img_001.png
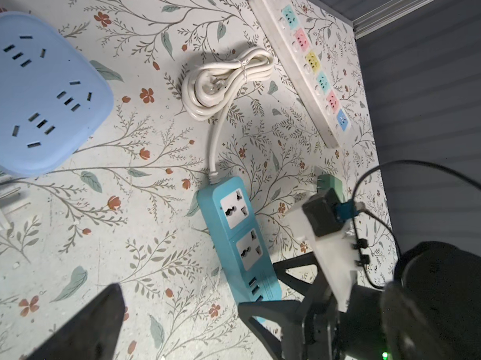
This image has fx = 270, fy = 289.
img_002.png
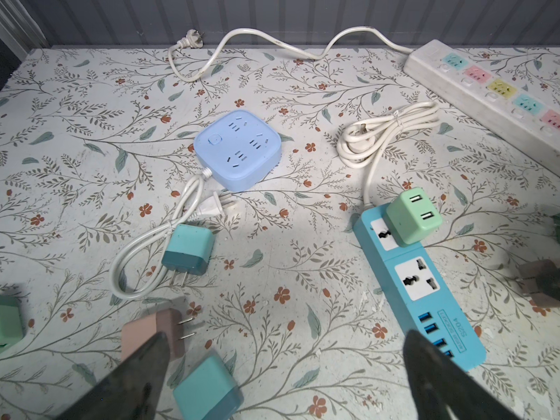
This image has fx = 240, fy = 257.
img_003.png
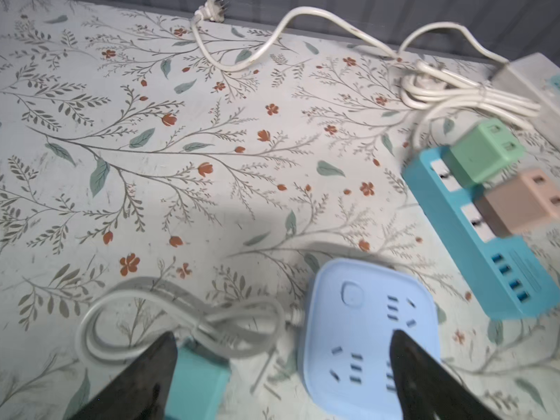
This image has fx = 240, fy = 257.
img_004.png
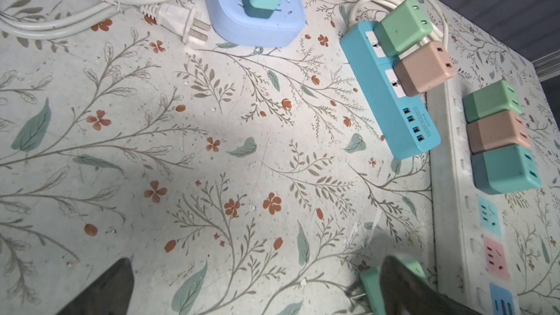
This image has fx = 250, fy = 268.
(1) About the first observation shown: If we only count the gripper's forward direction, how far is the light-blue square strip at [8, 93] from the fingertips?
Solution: The axial distance from the jaws to the light-blue square strip at [8, 93] is 124 millimeters.
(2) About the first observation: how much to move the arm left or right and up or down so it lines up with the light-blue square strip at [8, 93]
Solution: Lining the jaws up with the light-blue square strip at [8, 93] requires a translation of 170 millimeters left and 34 millimeters up.
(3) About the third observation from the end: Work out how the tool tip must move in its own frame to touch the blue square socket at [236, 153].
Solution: The fingertips will meet the blue square socket at [236, 153] after a gripper-frame move of 59 millimeters left, 13 millimeters up and 241 millimeters forward.
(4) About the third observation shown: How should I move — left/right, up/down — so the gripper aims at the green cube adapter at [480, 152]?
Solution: In the plane normal to the approach direction, the tool must move to align with the green cube adapter at [480, 152] by 175 millimeters right and 37 millimeters up.
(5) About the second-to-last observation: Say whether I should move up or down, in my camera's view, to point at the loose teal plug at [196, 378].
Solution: In the camera picture, the vertical way to aim at the loose teal plug at [196, 378] is down.
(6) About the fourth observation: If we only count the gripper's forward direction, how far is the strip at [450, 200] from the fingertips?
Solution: For the fingertips to be even with the strip at [450, 200], the arm must advance 149 millimeters.
